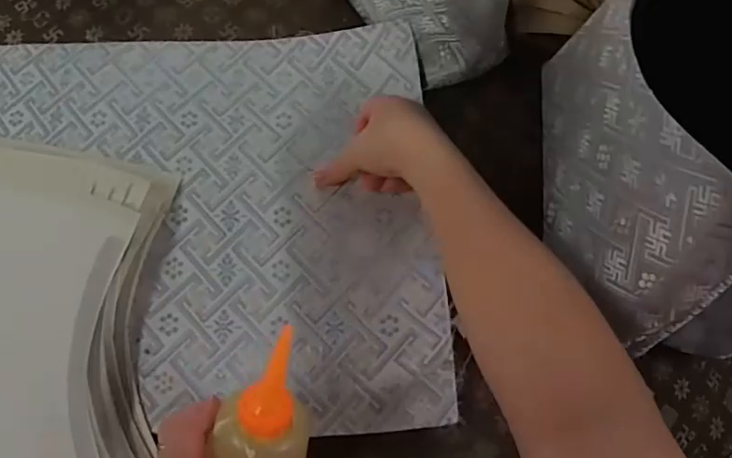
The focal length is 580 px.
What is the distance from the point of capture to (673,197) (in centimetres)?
30.9

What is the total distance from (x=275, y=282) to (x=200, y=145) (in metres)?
0.139

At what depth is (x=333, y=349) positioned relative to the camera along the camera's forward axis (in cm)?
43.8

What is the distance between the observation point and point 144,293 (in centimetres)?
42.8

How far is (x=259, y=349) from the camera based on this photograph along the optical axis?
1.398ft

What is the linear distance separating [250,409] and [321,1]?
434 millimetres

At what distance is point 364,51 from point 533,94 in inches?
6.86

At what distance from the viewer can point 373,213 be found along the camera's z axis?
486 millimetres

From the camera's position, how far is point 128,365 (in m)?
0.402

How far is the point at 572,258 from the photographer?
415 millimetres

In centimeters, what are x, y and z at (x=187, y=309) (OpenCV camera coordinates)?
(-13.6, 6.4, 42.8)

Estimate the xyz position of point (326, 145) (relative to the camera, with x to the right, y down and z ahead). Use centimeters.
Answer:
(-3.4, -7.3, 50.1)

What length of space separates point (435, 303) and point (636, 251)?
16.7cm

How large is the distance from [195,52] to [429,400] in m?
0.379

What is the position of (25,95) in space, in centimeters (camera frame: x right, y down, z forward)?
(-32.1, -12.4, 46.9)

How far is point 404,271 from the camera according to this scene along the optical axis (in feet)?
1.544

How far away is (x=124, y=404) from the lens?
1.258 feet
